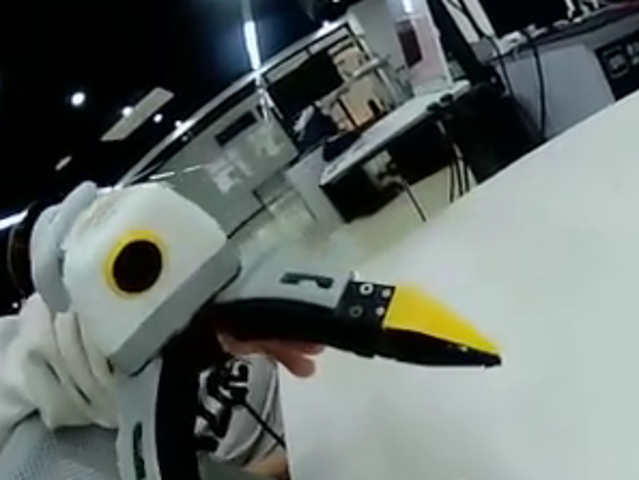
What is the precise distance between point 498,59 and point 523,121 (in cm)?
38.7

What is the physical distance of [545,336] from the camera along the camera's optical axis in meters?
0.25

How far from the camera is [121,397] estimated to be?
19.4cm

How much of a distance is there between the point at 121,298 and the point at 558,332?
0.780 feet

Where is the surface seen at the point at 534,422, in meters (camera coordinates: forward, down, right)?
(0.198, 0.092, 0.107)

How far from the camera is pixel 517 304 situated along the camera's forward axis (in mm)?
296

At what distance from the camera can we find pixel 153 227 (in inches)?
7.03

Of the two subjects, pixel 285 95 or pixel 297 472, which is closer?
pixel 297 472

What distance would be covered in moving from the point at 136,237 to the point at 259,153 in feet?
16.78

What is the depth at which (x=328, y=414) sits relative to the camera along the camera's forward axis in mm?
337

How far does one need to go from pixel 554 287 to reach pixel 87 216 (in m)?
0.29

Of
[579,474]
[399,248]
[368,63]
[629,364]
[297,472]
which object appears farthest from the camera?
[368,63]

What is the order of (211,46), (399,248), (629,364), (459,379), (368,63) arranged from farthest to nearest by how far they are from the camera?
(211,46) > (368,63) > (399,248) > (459,379) > (629,364)

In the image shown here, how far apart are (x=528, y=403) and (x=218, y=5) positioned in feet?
14.95

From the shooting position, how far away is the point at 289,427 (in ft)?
1.18

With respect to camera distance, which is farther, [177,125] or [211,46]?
[177,125]

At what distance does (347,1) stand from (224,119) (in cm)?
190.2

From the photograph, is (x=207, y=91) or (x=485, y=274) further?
(x=207, y=91)

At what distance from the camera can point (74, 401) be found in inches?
10.08

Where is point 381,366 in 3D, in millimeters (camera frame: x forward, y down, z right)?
(344, 98, 47)

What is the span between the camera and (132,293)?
0.586 feet

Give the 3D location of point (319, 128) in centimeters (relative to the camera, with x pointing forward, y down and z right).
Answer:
(375.4, -92.8, -3.8)

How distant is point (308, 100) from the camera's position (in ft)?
11.90
